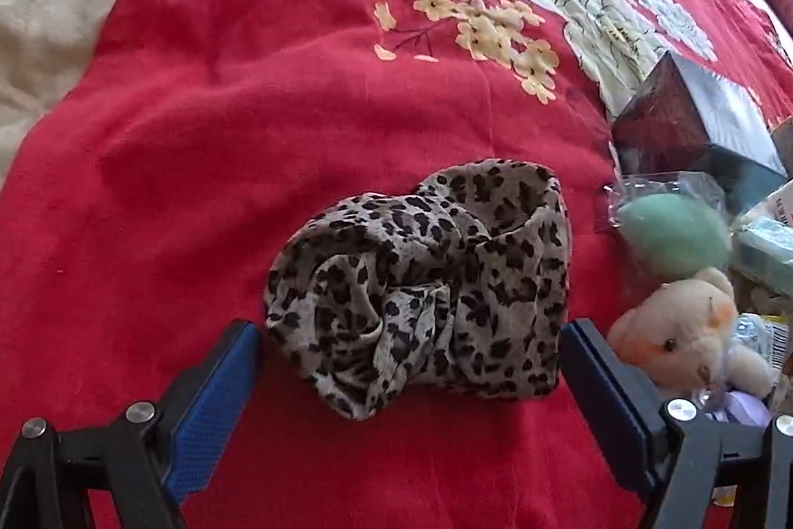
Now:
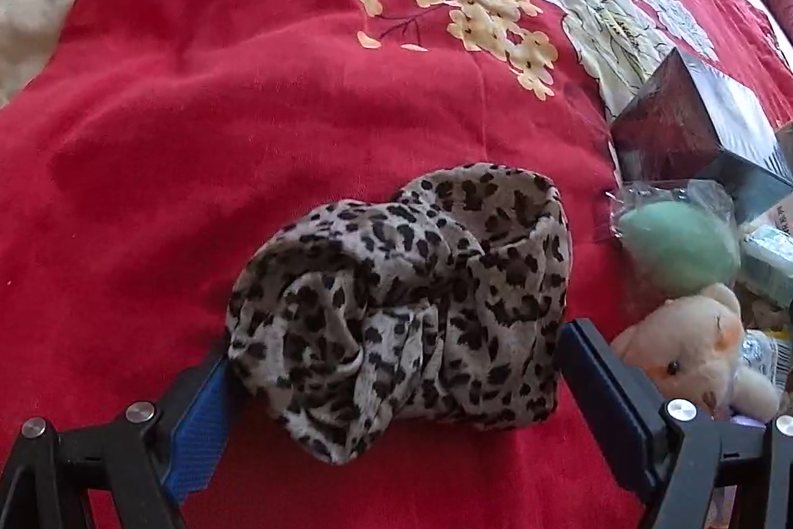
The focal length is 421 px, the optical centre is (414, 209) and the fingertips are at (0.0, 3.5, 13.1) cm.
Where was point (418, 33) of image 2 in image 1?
[429, 44]
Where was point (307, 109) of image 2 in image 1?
[331, 116]
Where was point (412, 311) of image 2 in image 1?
[426, 289]
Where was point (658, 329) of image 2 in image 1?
[654, 311]
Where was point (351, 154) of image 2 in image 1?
[372, 154]
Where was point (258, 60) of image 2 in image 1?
[283, 74]
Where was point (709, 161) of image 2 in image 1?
[700, 155]
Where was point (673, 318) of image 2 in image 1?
[668, 300]
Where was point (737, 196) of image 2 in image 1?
[731, 189]
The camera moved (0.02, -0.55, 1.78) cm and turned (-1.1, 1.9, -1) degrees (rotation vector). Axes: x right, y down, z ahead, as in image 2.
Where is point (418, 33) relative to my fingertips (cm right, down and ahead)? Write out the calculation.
Same point in image 1: (429, 44)
Lens distortion: small
Without the rotation = (429, 44) rotated by (1.1, -1.9, 1) degrees = (418, 35)
Shift in y = 35 - 33 = 2 px, too small to triangulate
Depth by eye ≈ 19.0 cm
Right of the camera ≈ 0.2 cm
Down from the camera ≈ -8.5 cm
Offset = (right, down, depth) - fingertips = (0.2, -8.5, 19.0) - (0.0, 3.5, 13.1) = (0.2, -12.0, 5.9) cm
Between the fingers? no
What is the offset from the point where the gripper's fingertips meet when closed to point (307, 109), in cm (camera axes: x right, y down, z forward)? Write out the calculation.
Same point in image 1: (331, 116)
Lens distortion: too large to triangulate
Depth by eye ≈ 13.6 cm
Right of the camera ≈ -3.6 cm
Down from the camera ≈ -3.4 cm
Offset = (right, down, depth) - fingertips = (-3.6, -3.4, 13.6) - (0.0, 3.5, 13.1) = (-3.6, -6.9, 0.5) cm
Between the fingers? no
